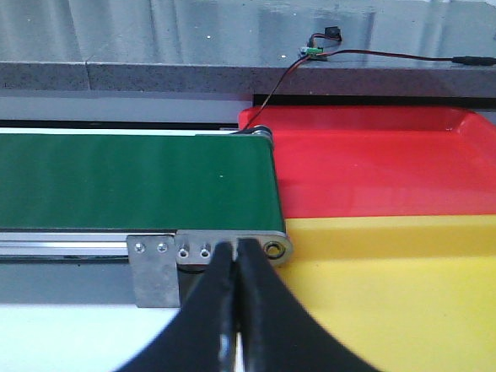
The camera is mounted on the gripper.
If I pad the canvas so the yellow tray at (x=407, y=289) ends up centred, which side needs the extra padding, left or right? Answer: Right
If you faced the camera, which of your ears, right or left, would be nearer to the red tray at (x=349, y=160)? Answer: Left
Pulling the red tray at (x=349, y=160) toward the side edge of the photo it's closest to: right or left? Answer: Right
